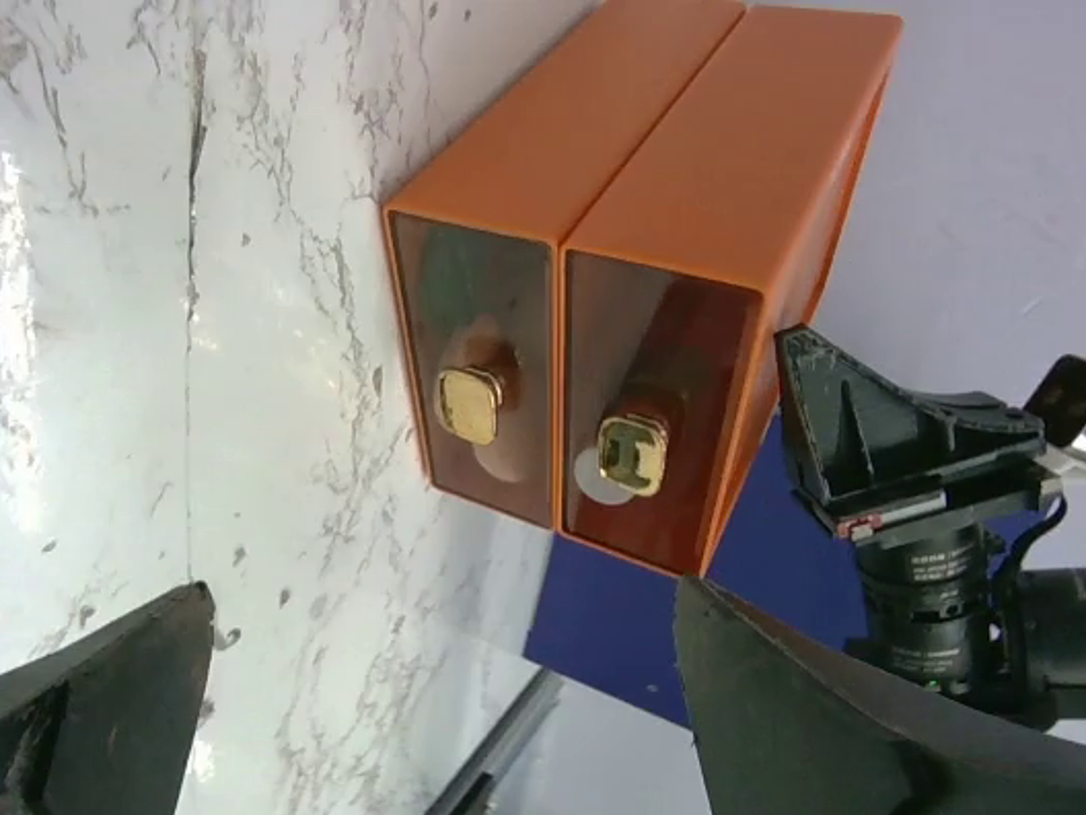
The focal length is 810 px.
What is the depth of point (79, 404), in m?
0.218
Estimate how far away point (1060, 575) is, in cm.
38.1
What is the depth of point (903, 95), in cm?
60.9
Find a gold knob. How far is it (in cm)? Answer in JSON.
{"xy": [632, 441], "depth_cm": 31.0}
